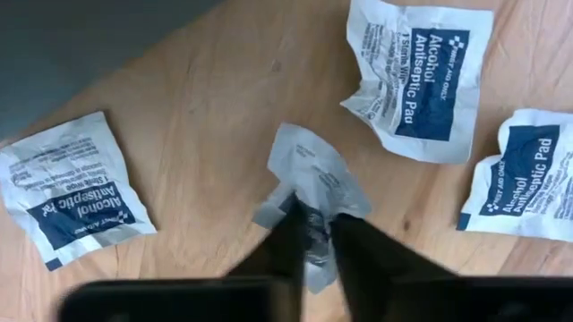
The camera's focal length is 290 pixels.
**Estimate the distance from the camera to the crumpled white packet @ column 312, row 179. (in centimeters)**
9.9

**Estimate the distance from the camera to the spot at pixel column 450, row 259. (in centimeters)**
11.2

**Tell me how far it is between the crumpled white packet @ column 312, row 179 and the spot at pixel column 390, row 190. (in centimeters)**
2.9

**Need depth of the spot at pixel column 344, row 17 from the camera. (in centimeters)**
8.9

